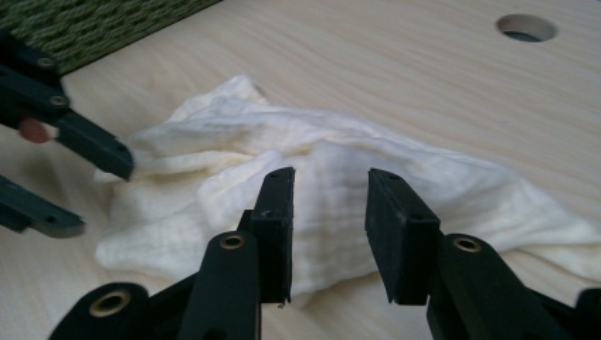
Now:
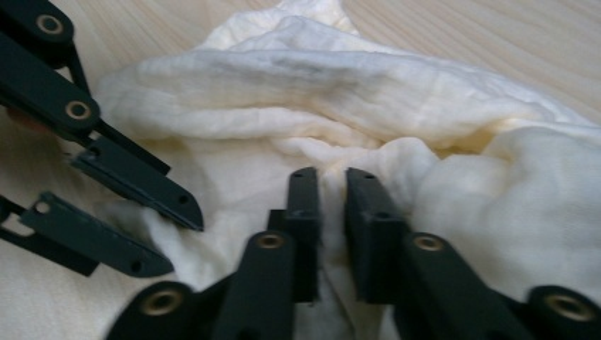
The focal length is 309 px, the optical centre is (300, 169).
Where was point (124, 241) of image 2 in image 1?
moved
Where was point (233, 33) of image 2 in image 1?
[187, 110]
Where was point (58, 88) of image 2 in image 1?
moved
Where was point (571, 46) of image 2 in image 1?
[403, 91]
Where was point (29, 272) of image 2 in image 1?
[65, 265]
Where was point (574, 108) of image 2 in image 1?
[400, 128]
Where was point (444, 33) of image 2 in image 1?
[324, 92]
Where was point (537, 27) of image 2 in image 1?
[384, 81]
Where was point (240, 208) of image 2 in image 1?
[190, 212]
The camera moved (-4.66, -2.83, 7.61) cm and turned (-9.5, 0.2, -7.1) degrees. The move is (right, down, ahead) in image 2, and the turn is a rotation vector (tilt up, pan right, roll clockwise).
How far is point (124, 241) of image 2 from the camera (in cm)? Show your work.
Same point in image 1: it moved, so can't triangulate
Estimated depth ≈ 8.6 cm
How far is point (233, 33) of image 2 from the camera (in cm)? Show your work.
Same point in image 1: (187, 110)
Lens distortion: small
Corrected for the turn = (187, 110) rotated by (9.5, -0.2, 7.1) degrees = (192, 40)
Parallax in x = 192 − 233 = -41 px
Pixels from centre = 192 − 300 = -108 px
Depth = (focal length × move right − pixels from centre × move ahead) ÷ parallax = (309 × (-4.66) − (-108) × 7.61) ÷ (-41) = (-1439.94 − (-821.88)) ÷ (-41) = -618.06 ÷ (-41) = 15.1 cm
